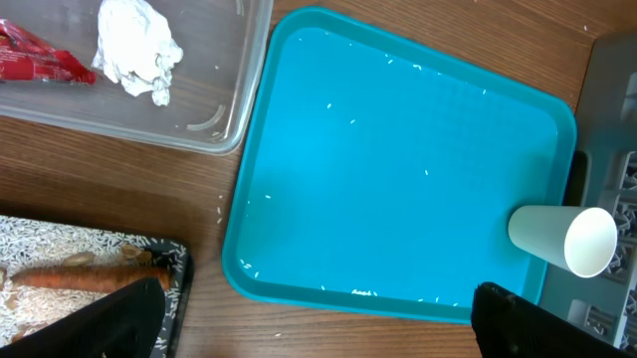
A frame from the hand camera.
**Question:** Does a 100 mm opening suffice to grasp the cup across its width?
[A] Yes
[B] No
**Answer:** [A]

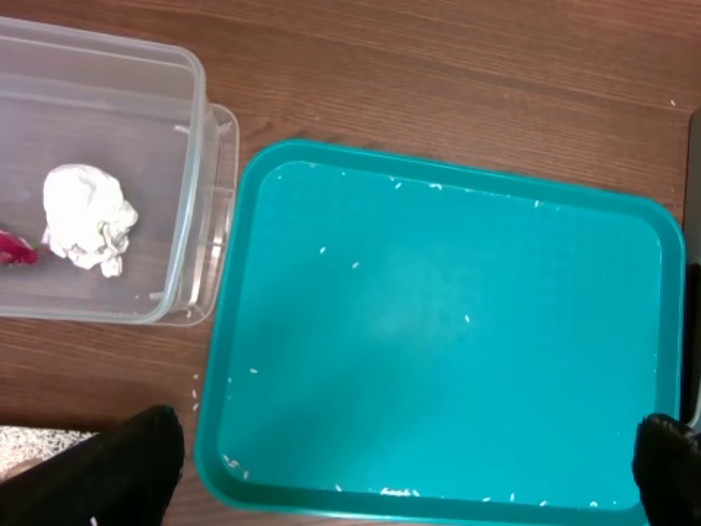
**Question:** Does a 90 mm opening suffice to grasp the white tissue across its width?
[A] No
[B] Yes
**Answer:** [B]

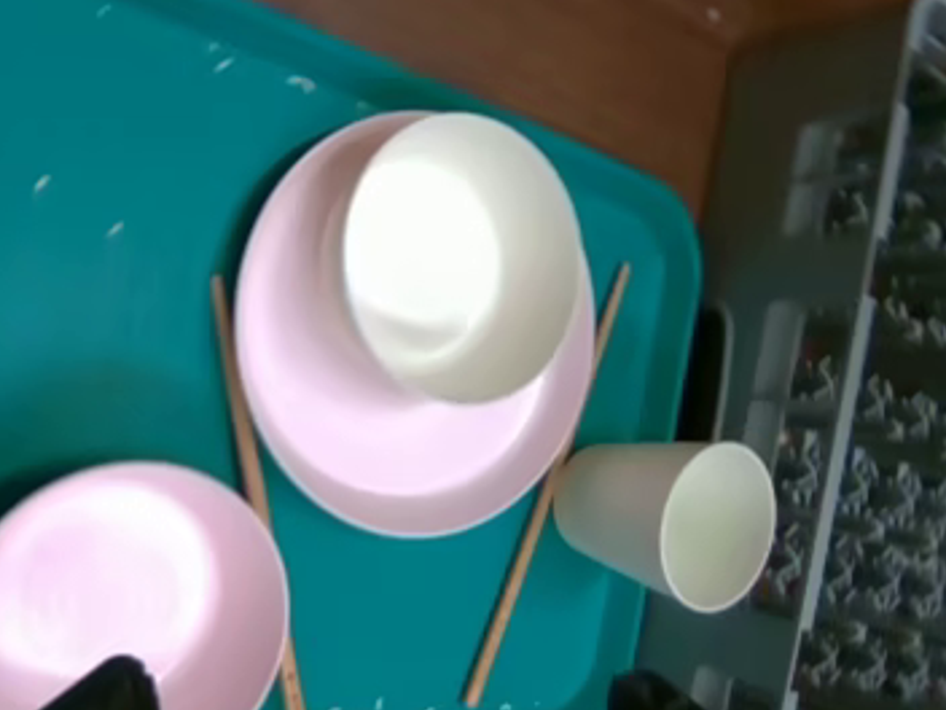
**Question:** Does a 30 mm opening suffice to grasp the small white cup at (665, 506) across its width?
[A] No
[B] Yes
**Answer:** [A]

